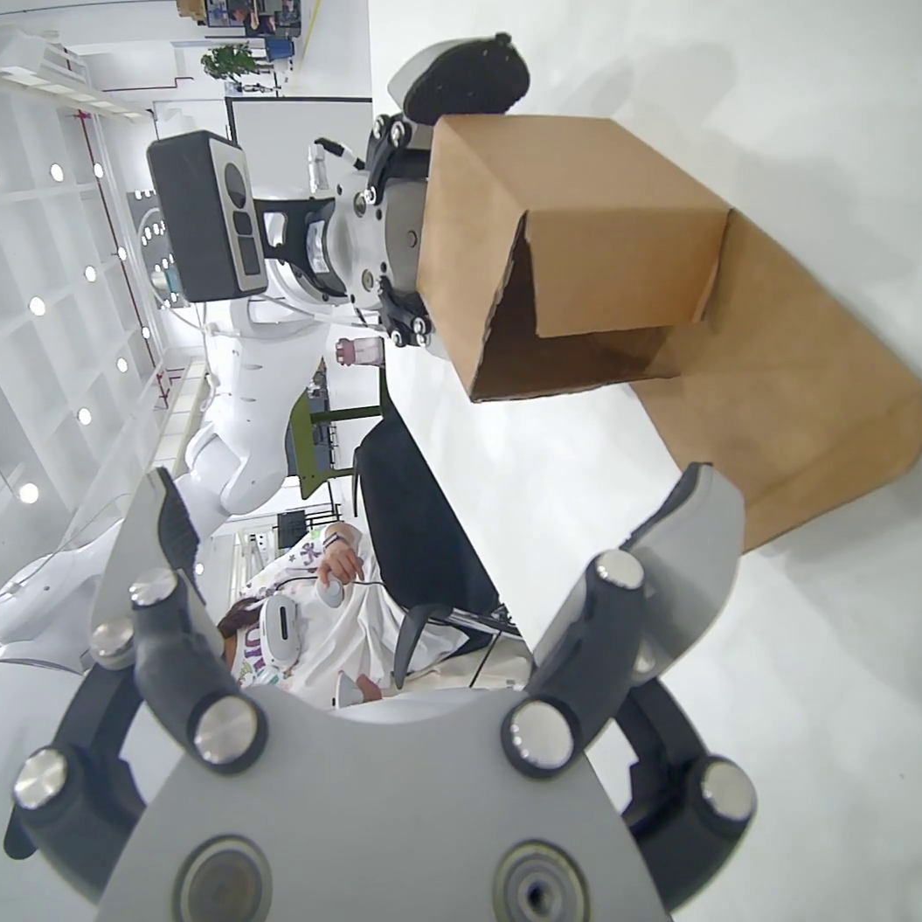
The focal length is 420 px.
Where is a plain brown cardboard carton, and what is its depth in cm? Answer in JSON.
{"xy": [551, 225], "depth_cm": 11.6}
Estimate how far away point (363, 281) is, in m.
0.23
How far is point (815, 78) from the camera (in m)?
0.10
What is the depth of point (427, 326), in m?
0.22
